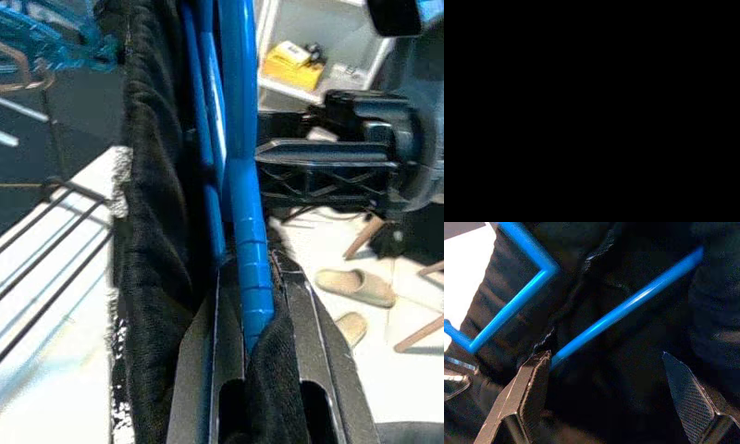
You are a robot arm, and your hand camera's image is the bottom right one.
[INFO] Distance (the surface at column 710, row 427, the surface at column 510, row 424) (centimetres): 7.2
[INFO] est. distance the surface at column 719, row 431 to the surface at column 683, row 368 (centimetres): 3.0
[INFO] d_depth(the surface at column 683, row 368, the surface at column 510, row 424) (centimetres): 2.5
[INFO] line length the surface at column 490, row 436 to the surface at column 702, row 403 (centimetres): 9.7
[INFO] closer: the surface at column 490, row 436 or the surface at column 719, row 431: surface at column 719, row 431
